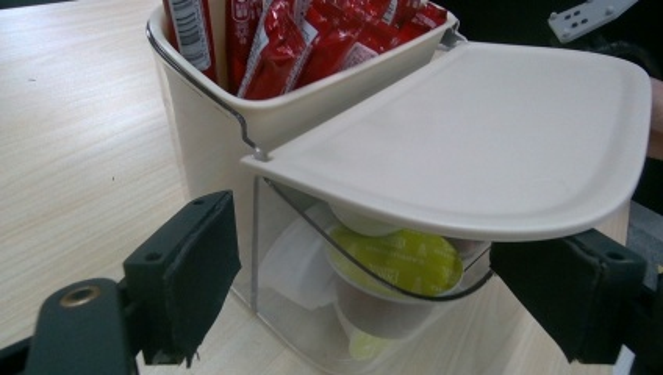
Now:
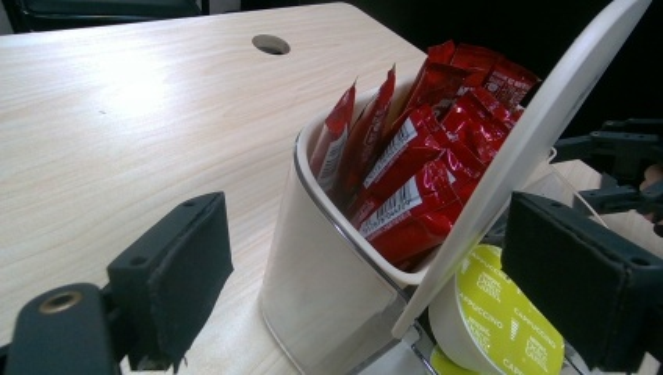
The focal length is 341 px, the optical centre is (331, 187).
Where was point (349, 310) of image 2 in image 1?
[225, 173]
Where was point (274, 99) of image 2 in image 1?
hidden
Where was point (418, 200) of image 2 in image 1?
[265, 41]
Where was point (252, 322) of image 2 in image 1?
hidden
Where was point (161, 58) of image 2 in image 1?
[97, 31]
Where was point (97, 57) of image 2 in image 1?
[27, 32]
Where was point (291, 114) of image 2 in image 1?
hidden
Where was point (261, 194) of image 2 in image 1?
hidden
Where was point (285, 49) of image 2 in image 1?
hidden
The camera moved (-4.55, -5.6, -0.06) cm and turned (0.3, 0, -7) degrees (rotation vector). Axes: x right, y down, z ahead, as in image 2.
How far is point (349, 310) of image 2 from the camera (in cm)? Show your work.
In image 1: (225, 173)
Lens distortion: small
Without the rotation = (225, 173) rotated by (-0.3, 0, 7) degrees = (227, 162)
Parallax in y = 162 - 310 = -148 px
Pixels from centre = 162 - 187 = -25 px
Depth = (focal length * move down - pixels from centre * move ahead) / parallax = (341 * (-5.6) - (-25) * (-0.06)) / (-148) = (-1909.6 - 1.5) / (-148) = -1911.1 / (-148) = 12.9 cm
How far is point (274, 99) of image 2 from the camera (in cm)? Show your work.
In image 1: hidden, so can't triangulate
Depth ≈ 36.7 cm
